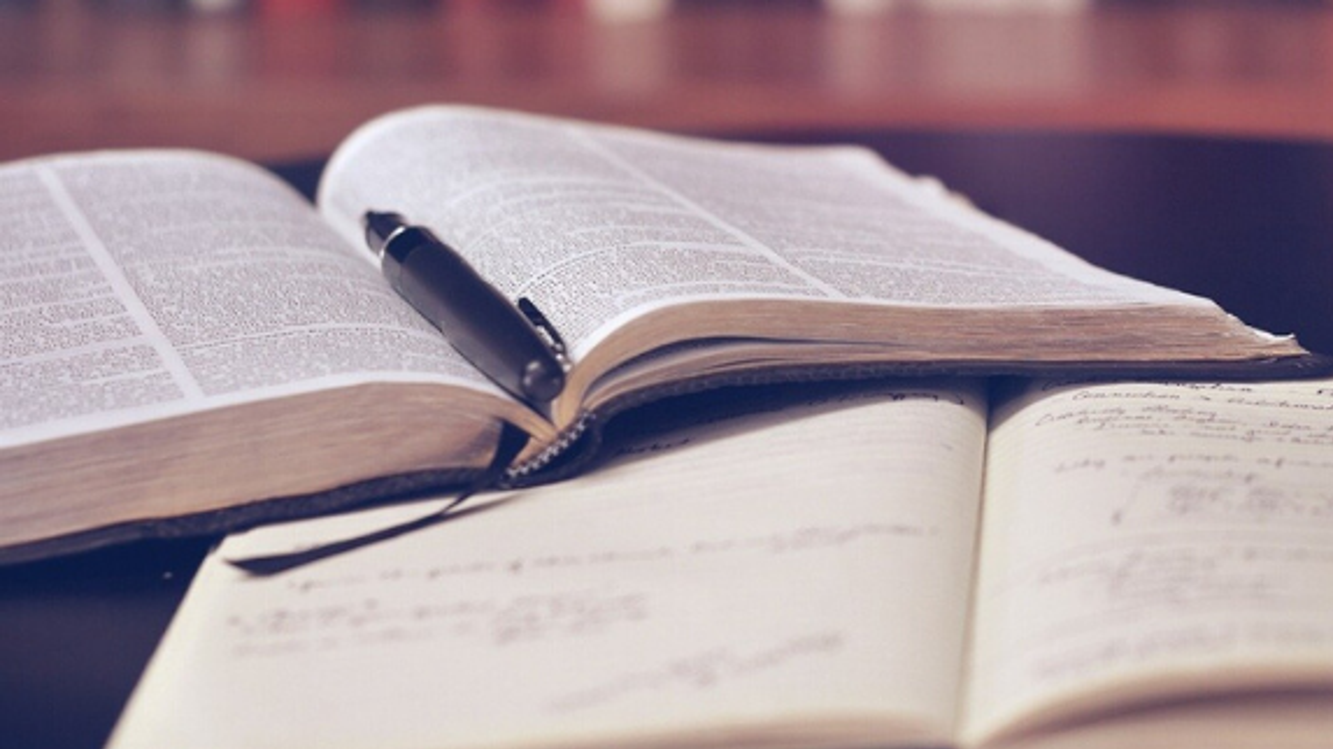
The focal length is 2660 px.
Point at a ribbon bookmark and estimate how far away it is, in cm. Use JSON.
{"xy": [401, 529], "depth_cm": 49.4}
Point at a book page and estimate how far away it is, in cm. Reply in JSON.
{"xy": [689, 219], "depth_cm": 59.6}
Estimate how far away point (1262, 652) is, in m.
0.427
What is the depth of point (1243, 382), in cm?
54.9
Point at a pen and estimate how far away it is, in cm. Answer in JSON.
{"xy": [468, 310], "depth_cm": 53.8}
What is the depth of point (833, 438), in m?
0.518
